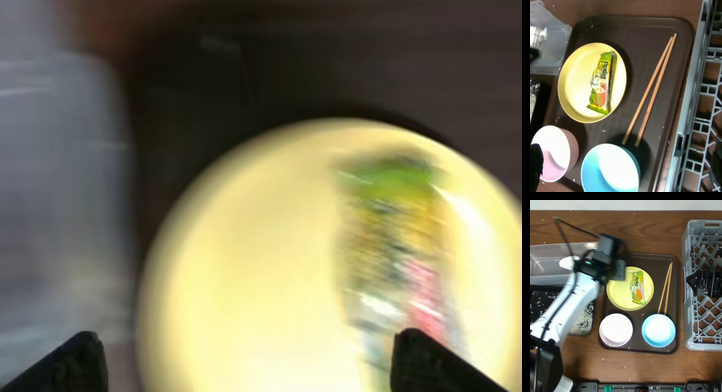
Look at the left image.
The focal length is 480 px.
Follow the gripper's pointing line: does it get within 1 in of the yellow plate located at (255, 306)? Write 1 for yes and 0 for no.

0

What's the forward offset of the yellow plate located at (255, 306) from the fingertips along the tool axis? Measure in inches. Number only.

4.4

